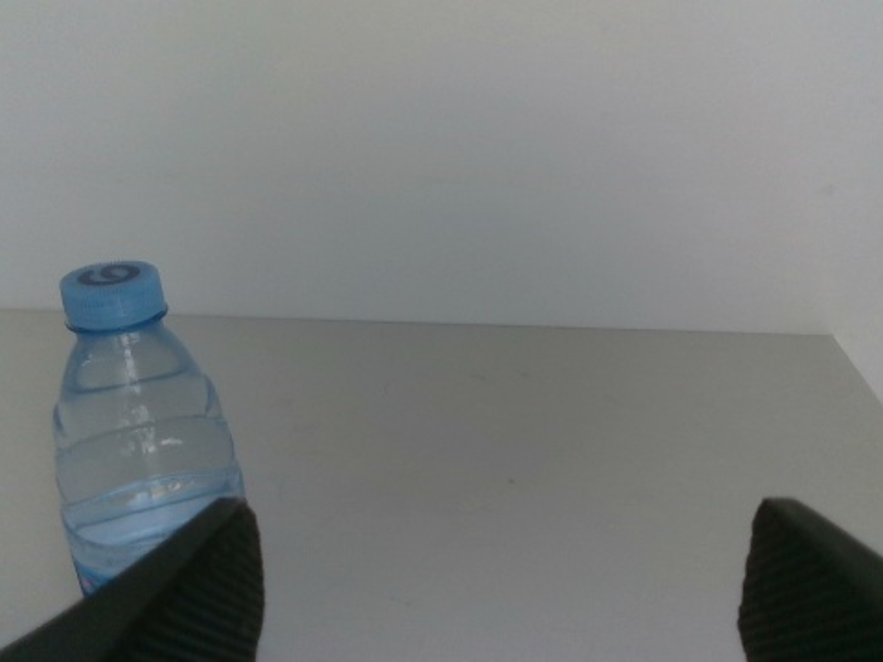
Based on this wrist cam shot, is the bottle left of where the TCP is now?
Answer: Yes.
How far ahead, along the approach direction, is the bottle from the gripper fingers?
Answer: 16.0 centimeters.
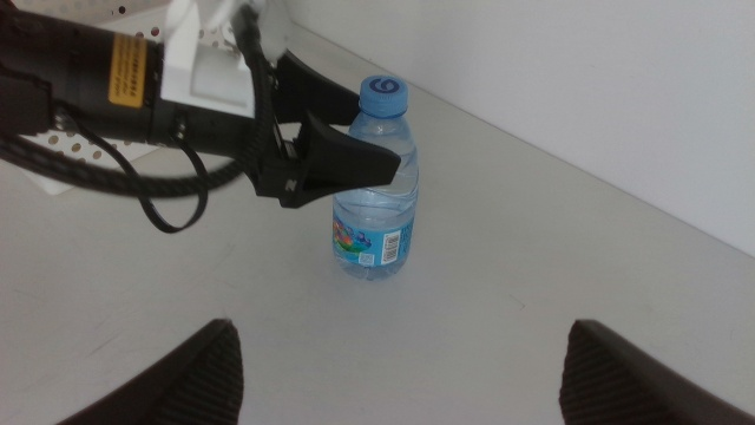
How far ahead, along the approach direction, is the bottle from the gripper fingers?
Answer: 25.9 centimeters.
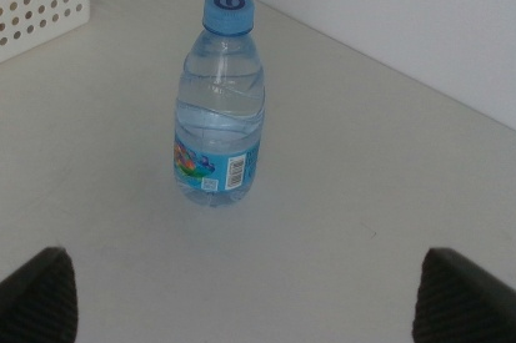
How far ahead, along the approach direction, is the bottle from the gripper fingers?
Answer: 25.3 centimeters.
